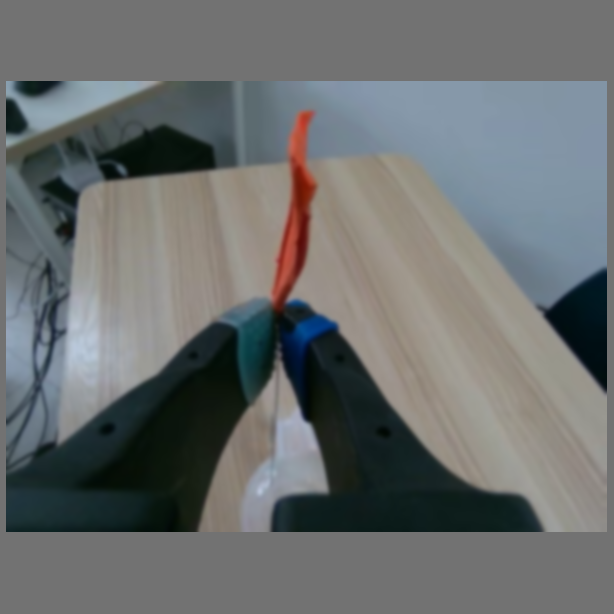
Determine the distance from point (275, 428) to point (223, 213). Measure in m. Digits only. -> 0.357
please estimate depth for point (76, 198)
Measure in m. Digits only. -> 1.005
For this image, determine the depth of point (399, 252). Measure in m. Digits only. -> 0.563
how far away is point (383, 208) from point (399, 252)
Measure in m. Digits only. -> 0.104
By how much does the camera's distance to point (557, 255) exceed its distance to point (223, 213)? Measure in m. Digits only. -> 0.236
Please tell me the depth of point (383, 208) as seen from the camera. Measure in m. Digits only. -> 0.623
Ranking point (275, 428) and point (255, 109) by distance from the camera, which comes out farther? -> point (255, 109)
